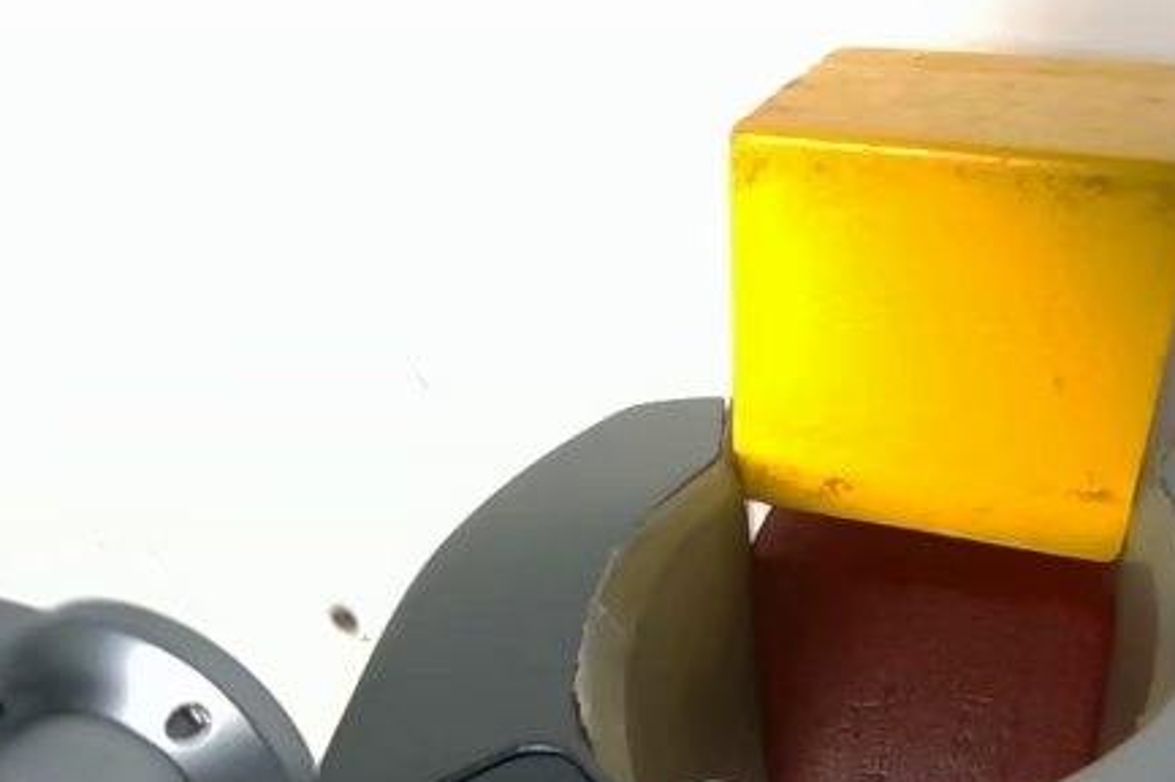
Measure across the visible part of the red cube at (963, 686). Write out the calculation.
Actual size ≈ 3.7 cm
Opposite edges: (759, 652), (1101, 709)
Apparent size = sqrt((1101 - 759)^2 + (709 - 652)^2) = 347 px
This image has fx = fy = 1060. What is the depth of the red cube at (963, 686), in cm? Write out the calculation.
Distance from the camera = focal length * actual size / apparent size = 1060 * 3.7 / 347 = 11.3 cm
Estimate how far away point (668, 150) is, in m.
0.20
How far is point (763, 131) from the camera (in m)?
0.09
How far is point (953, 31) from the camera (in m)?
0.18
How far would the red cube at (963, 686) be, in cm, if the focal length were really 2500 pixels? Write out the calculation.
Distance from the camera = focal length * actual size / apparent size = 2500 * 3.7 / 347 = 26.7 cm
